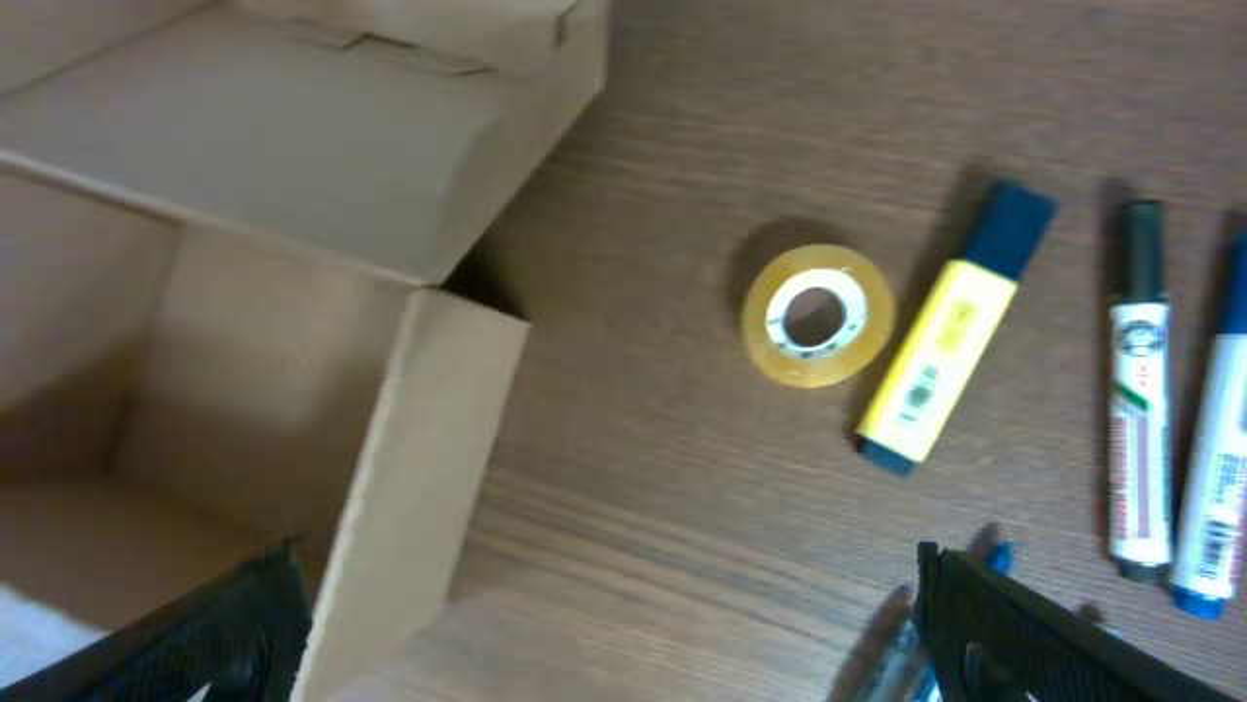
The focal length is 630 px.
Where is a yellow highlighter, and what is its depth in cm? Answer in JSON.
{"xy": [977, 285], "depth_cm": 23.5}
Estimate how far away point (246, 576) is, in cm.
8.0
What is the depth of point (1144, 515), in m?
0.225
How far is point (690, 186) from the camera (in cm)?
27.3
